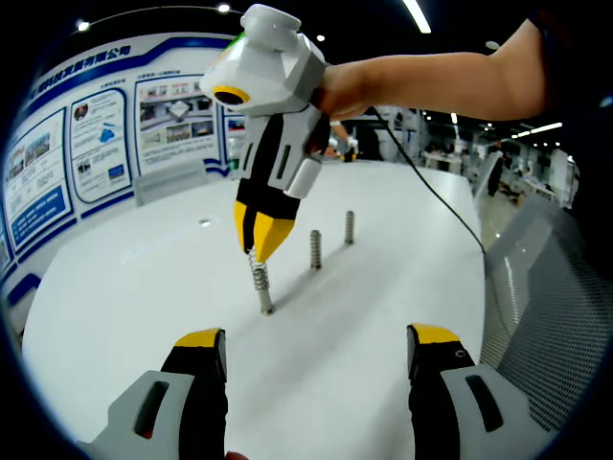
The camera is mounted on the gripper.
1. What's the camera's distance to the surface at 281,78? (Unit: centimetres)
Approx. 9.1cm.
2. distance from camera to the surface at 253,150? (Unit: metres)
Approx. 0.157m.
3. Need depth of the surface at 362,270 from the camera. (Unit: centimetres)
Approx. 28.2cm.
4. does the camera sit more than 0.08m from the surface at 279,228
Yes.
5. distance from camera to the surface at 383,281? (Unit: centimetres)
Approx. 25.7cm.
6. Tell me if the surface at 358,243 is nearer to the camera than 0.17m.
No.
